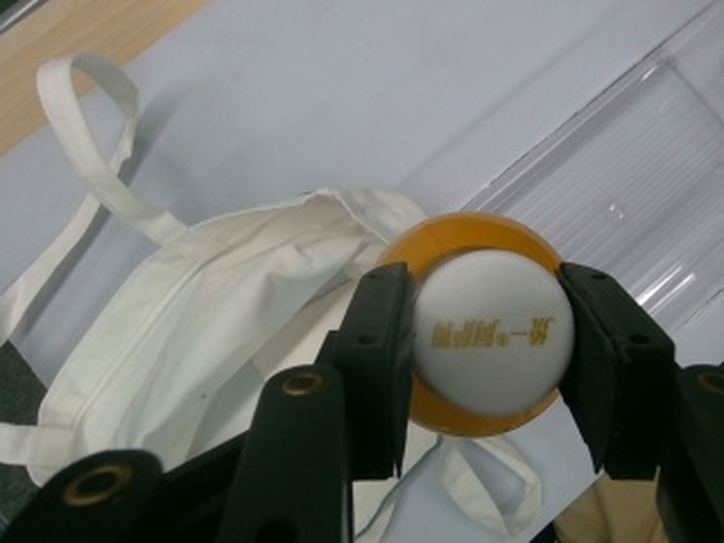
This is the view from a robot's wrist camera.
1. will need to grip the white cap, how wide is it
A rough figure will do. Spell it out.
Twenty-nine millimetres.
